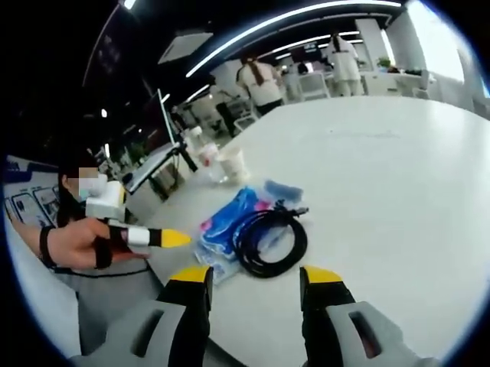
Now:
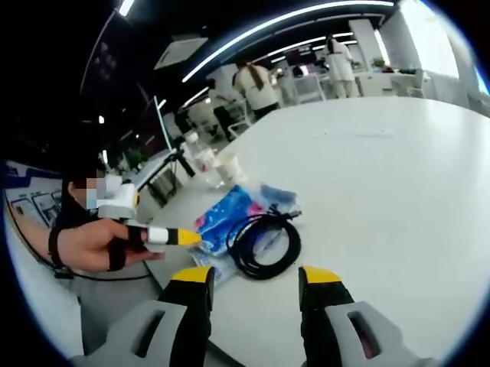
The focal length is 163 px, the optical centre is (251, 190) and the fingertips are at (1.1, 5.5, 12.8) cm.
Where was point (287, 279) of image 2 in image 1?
[291, 278]
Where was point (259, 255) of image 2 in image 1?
[264, 252]
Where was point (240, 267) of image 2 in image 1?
[244, 265]
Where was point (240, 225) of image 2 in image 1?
[245, 221]
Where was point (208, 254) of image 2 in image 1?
[210, 251]
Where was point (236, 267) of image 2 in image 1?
[240, 265]
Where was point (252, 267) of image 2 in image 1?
[256, 264]
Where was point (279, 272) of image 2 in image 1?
[283, 270]
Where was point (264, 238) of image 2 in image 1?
[269, 235]
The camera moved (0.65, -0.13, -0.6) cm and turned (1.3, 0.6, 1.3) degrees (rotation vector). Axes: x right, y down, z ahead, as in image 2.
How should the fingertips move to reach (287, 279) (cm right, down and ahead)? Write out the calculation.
Match in image 1: (291, 278)
Lens distortion: too large to triangulate
Estimated depth ≈ 19.3 cm
Right of the camera ≈ 4.8 cm
Down from the camera ≈ 12.2 cm
From the fingertips = (right, down, depth) - fingertips = (4.8, 12.2, 19.3) - (1.1, 5.5, 12.8) = (3.7, 6.7, 6.5) cm
Would closing now pinch that exact spot? no
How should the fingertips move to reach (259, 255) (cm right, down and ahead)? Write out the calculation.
Match in image 1: (264, 252)
Lens distortion: small
With the camera's turn undone = (264, 252) rotated by (-1.3, -0.6, -1.3) degrees = (264, 256)
Disparity in x = 264 - 259 = 5 px, too small to triangulate
Estimated depth ≈ 24.3 cm
Right of the camera ≈ 1.3 cm
Down from the camera ≈ 10.4 cm
From the fingertips = (right, down, depth) - fingertips = (1.3, 10.4, 24.3) - (1.1, 5.5, 12.8) = (0.2, 4.9, 11.5) cm
Would closing now pinch that exact spot? no
